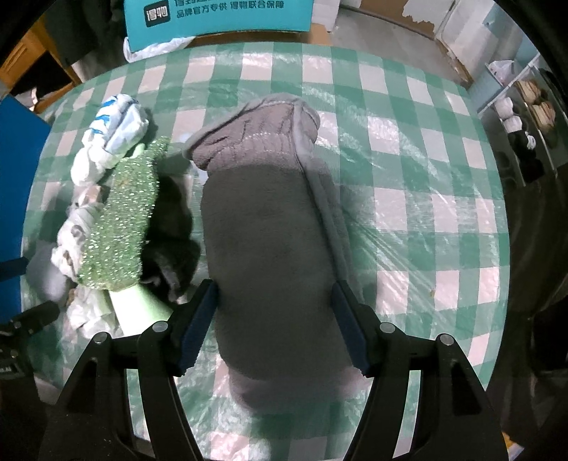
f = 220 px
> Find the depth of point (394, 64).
16.8 centimetres
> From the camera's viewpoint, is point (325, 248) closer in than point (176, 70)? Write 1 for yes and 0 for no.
1
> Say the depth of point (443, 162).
16.2 centimetres
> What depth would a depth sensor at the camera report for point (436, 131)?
16.5 centimetres
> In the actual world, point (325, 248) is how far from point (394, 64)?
23.0 centimetres
